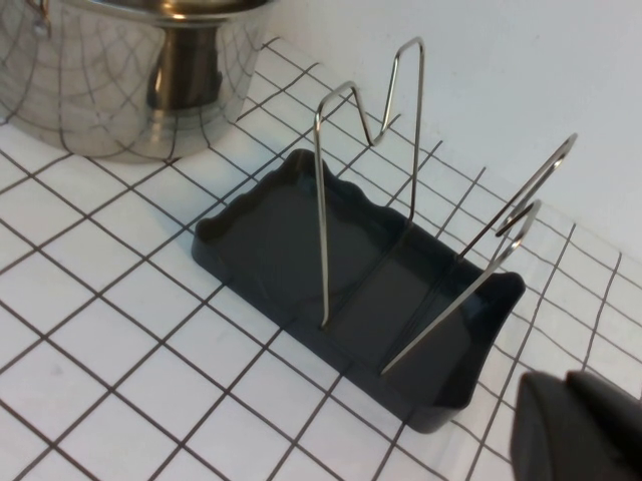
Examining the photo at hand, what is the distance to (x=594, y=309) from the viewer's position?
1.682 ft

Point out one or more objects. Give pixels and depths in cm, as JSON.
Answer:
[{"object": "rack", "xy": [360, 271], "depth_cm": 45.9}]

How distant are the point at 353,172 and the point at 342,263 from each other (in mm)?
104

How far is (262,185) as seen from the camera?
0.47 meters

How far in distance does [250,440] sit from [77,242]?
0.554ft

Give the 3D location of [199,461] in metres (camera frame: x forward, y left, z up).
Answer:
(0.330, 0.065, -0.112)

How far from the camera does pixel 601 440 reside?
89mm

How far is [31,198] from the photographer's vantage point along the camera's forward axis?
403mm

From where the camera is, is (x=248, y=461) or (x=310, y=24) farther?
(x=310, y=24)

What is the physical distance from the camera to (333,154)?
53.4cm

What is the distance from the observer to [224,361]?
1.221ft

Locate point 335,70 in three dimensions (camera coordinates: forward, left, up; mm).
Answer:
(614, -17, 185)

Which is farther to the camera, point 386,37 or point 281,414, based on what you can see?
point 386,37

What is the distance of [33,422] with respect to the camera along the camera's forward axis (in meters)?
0.32

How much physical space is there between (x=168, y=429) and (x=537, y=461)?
0.27 metres

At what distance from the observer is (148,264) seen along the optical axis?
1.315 ft

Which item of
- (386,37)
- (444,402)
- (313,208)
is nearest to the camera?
(444,402)

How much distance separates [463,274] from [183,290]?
21.4 centimetres
